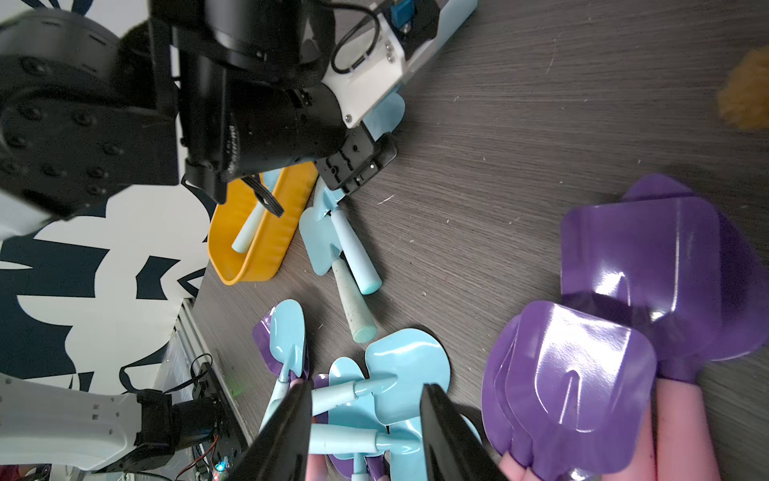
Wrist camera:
lateral move to align with the pink handle near <685, 445> (centimeters; positive means right): 16.0
lateral move to align with the pale handle near <359, 316> (centimeters; count right as positive): -1.3
the pale handle near <359, 316> along-axis offset from fingertips (centimeters): 14.8
TCP vertical move in camera frame for the pink handle near <685, 445>: down
the pink handle near <685, 445> ahead of fingertips along the gripper's pointing direction (centimeters): 1.9
